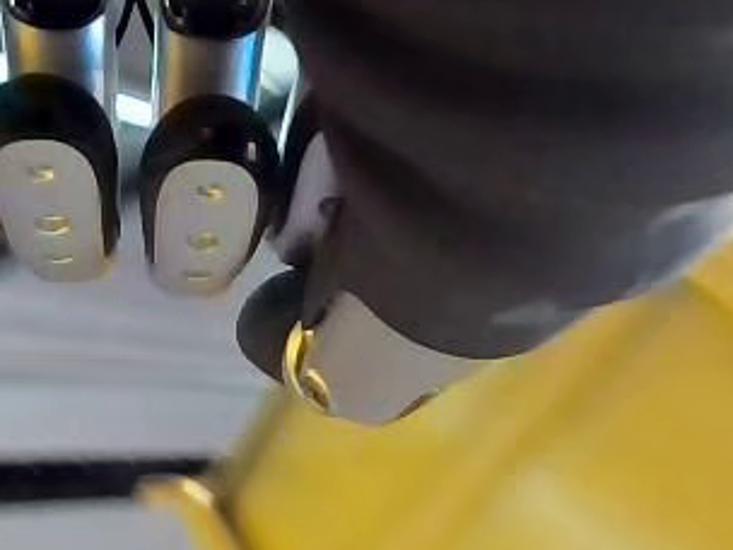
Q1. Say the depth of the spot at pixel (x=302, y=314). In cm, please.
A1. 10.8 cm from the camera.

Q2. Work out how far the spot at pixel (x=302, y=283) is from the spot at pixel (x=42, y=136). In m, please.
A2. Approximately 0.045 m.

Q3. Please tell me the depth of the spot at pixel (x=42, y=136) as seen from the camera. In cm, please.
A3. Maybe 10.3 cm.

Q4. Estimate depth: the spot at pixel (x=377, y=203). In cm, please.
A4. Estimated at 7.6 cm.

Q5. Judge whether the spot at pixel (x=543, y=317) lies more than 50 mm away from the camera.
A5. Yes.

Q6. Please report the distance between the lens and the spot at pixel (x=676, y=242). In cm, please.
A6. Somewhere near 7.0 cm.

